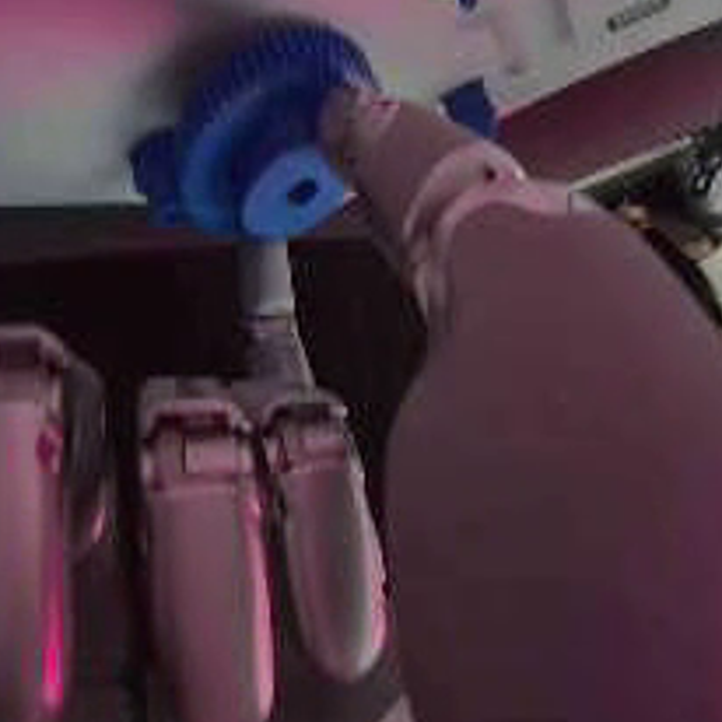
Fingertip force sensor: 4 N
Where along the depth axis is the spot near (x=257, y=138), counting from the camera? Answer: 12.2 cm
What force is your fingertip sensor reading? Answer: 4 N
Of the spot at pixel (x=198, y=43) and the spot at pixel (x=99, y=162), which is a longer way from the camera? Answer: the spot at pixel (x=99, y=162)
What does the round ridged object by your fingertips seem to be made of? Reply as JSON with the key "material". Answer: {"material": "plastic"}
Under 17 cm from the camera, the spot at pixel (x=89, y=29)? Reply YES or NO. Answer: YES
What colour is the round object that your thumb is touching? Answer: Blue
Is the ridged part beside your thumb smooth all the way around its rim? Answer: No, its rim has a row of ridges along it.
Give me the depth of the spot at pixel (x=113, y=131). Answer: 12.1 cm
